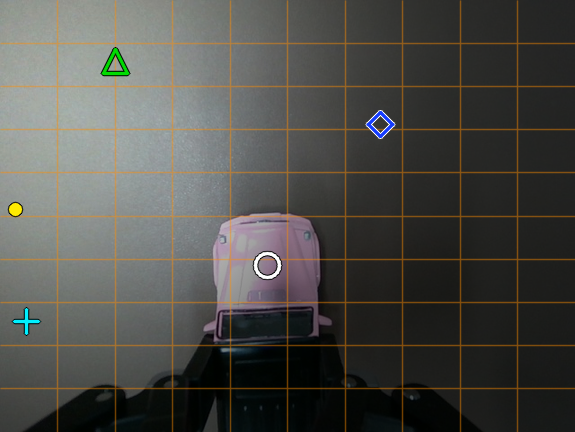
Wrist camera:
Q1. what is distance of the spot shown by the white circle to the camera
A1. 155 mm.

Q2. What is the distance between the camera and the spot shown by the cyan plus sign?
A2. 181 mm.

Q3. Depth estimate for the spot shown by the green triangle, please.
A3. 182 mm.

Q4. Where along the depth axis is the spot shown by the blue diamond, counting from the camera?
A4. 186 mm.

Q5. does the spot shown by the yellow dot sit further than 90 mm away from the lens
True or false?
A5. True.

